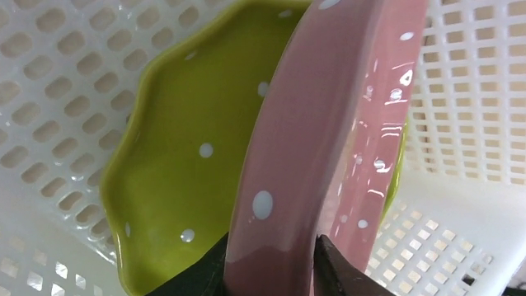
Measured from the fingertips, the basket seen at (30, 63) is 4.7 in away.
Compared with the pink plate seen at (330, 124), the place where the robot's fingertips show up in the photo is lower.
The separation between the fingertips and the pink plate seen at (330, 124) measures 3.1 in.
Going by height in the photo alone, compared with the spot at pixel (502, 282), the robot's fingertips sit higher.
